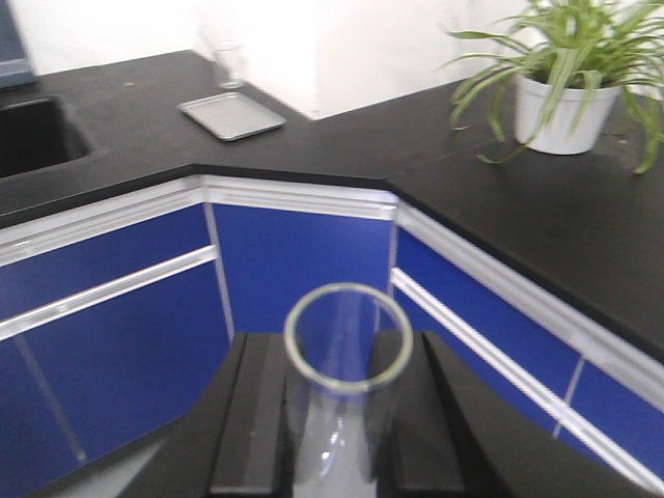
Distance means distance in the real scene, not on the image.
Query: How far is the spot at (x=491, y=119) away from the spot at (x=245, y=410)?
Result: 101.8 cm.
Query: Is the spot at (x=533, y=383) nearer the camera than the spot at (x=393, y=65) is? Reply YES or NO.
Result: YES.
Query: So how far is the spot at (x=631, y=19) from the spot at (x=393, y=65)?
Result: 47.4 cm.
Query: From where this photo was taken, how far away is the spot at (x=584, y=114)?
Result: 90.4 cm.
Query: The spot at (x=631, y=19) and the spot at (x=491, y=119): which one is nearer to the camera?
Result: The spot at (x=631, y=19).
